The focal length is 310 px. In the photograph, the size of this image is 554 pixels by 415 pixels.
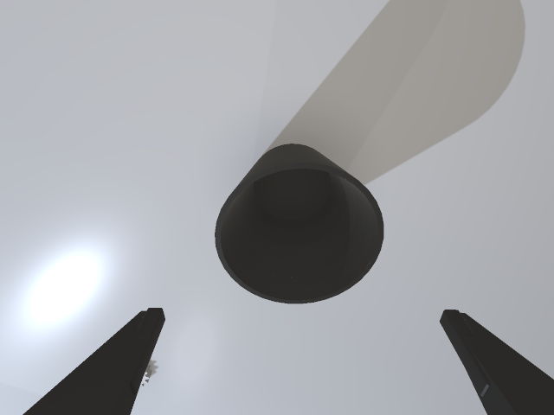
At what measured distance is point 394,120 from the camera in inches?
8.25

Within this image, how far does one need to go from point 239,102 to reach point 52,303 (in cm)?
25.2

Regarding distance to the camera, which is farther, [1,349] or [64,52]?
[1,349]

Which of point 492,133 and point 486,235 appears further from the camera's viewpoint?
point 486,235

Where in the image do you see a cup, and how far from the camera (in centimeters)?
[299, 227], 23.3 centimeters

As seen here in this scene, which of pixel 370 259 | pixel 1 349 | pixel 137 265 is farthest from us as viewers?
pixel 1 349

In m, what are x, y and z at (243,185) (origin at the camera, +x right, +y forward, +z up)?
(-0.016, 0.149, 0.011)

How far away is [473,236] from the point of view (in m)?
0.254

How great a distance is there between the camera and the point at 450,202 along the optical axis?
0.785 feet

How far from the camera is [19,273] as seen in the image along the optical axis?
268 millimetres

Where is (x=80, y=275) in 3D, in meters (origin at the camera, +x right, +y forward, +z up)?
(-0.171, 0.269, -0.059)

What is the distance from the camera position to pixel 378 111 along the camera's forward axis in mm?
206

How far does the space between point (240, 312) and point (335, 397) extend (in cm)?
17.0

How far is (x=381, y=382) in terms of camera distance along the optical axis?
34.5 centimetres

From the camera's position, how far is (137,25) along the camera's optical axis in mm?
182

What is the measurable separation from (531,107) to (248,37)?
0.627 ft

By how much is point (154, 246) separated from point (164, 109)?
11.3 centimetres

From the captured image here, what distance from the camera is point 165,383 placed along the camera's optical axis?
34.2 cm
